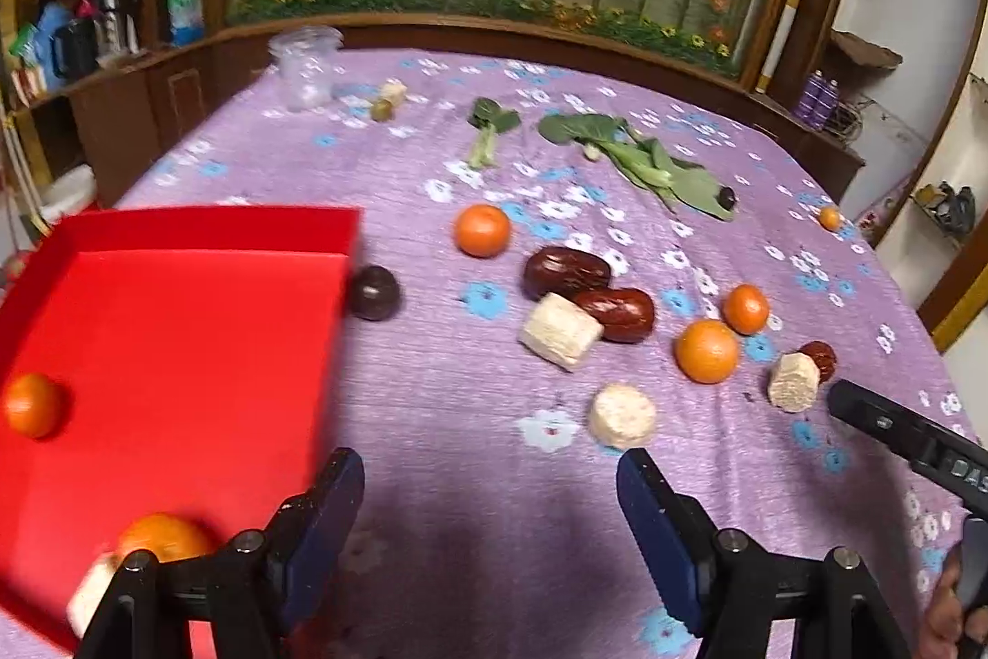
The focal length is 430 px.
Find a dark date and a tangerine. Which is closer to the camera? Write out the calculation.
Dark date: at (555, 270), depth ≈ 21.4 cm
Tangerine: at (483, 230), depth ≈ 23.6 cm
Compare the depths: 21.4 < 23.6
Answer: dark date
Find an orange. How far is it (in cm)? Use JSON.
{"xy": [705, 351], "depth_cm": 19.8}
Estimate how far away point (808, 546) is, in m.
0.152
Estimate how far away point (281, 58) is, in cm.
32.0
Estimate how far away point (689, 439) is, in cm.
18.8
